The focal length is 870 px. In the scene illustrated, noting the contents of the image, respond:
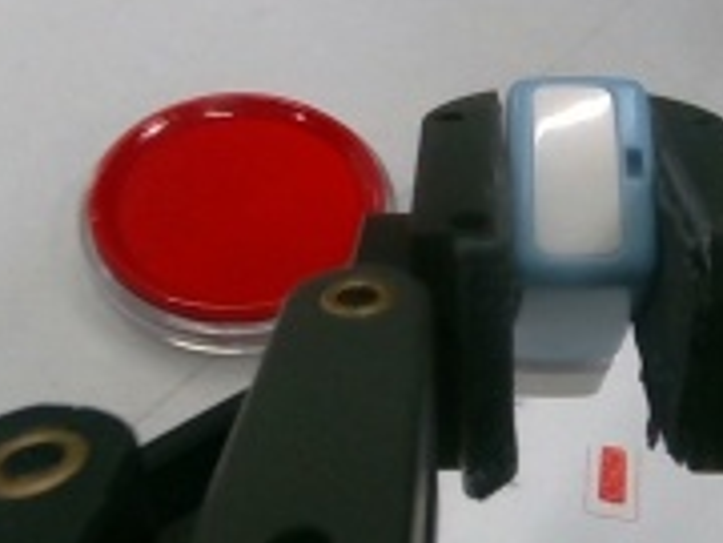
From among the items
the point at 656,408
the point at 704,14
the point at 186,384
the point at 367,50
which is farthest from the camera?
the point at 704,14

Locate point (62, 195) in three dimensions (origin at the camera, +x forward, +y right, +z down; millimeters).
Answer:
(250, -79, -21)

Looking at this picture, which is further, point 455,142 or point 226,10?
point 226,10

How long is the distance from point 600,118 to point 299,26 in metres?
0.217

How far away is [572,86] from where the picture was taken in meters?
0.102

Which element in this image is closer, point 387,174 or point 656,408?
point 656,408

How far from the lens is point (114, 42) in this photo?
11.35 inches

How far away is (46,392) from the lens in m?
0.215

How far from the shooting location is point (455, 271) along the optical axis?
83mm

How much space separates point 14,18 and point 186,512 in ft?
0.835

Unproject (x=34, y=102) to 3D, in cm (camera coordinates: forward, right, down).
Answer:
(27.0, -9.3, -4.9)

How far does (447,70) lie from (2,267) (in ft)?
0.485

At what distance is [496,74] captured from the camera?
29.4 cm

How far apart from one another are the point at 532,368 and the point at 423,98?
0.599 ft

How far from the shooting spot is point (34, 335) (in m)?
0.224

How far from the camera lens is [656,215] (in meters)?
0.095

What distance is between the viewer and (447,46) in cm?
30.0

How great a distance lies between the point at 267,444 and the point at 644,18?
0.302 m

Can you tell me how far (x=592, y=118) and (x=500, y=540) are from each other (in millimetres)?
126

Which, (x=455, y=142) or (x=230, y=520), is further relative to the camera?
(x=455, y=142)

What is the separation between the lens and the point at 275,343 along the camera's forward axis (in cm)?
7.5

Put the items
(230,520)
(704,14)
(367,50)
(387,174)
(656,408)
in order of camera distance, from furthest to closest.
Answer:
1. (704,14)
2. (367,50)
3. (387,174)
4. (656,408)
5. (230,520)

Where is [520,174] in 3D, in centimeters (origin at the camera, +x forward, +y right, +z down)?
(10.0, 1.9, -1.1)
